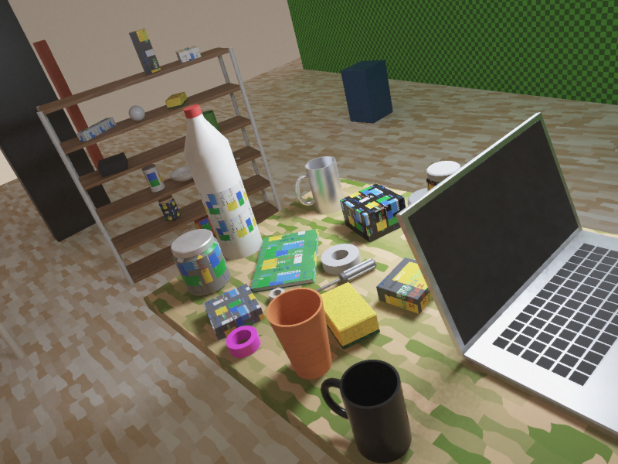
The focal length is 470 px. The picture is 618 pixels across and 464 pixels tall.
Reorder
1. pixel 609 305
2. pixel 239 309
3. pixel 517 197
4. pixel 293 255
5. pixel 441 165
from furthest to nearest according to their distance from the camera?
pixel 293 255
pixel 441 165
pixel 239 309
pixel 517 197
pixel 609 305

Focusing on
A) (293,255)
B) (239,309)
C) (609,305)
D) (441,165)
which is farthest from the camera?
(293,255)

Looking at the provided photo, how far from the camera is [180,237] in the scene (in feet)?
2.885

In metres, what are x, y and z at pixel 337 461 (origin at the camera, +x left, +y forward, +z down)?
(-0.035, 0.555, 0.273)

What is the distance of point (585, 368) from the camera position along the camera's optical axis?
541 mm

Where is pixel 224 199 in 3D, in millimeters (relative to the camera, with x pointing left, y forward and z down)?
(163, 898, -62)

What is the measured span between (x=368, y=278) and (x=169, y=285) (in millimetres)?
409

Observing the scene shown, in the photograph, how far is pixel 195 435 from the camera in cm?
138.7

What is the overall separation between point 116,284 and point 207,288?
1.598m

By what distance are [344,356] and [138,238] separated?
5.851ft

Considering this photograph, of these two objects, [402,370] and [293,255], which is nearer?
[402,370]

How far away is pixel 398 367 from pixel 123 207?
5.990 feet

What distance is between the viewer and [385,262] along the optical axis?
83.3cm

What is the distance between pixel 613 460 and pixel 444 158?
2.264 metres

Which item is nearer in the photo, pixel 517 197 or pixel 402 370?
pixel 402 370

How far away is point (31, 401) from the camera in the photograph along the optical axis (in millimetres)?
1690

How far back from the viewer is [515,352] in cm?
58.4

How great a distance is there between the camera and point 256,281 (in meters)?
0.863

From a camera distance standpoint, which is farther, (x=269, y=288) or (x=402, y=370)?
(x=269, y=288)

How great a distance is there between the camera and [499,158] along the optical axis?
657 millimetres

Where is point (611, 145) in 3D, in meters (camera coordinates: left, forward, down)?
(-1.477, 2.272, -0.424)

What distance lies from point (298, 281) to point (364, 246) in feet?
0.499

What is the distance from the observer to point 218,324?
0.753 metres
